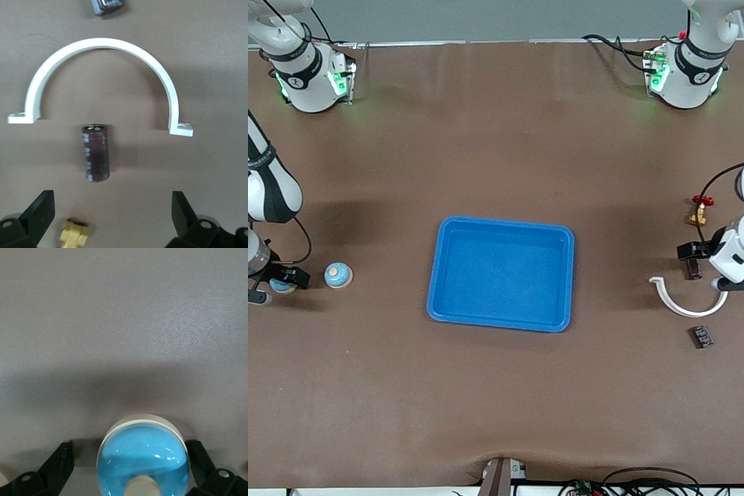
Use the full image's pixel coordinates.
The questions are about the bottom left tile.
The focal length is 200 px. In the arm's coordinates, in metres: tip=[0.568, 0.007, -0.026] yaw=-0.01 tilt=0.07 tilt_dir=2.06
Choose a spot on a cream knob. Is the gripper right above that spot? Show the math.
Cream knob: pixel (142, 487)
Spot straight below the gripper: (131, 445)
Error right in the picture ~ 0.012 m
Error up in the picture ~ 0.002 m
Picture right, in the arm's axes = (cos(yaw), sin(yaw)) = (cos(-0.01), sin(-0.01)) = (1.000, -0.010)
Picture up, in the arm's axes = (-sin(yaw), cos(yaw)) = (0.010, 1.000)
Move = error right * picture right + error up * picture up = 0.012 * (1.000, -0.010) + 0.002 * (0.010, 1.000) = (0.012, 0.002) m
New position = tip + move = (0.568, 0.007) + (0.012, 0.002) = (0.580, 0.009) m
Distance to move = sqrt(0.012**2 + 0.002**2) = 0.012 m
Lined up (within 0.02 m)? 0.012 < 0.02, so yes
